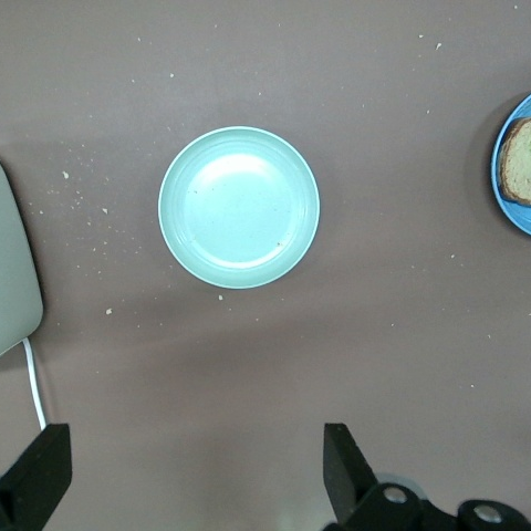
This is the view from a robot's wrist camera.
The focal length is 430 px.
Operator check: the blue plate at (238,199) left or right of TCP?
Easy: right.
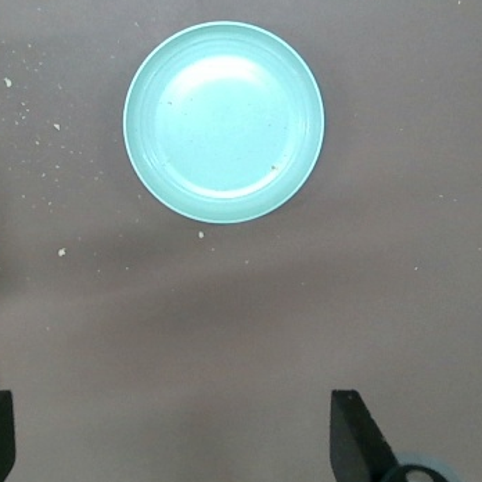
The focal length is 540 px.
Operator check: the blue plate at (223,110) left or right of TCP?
Easy: right.
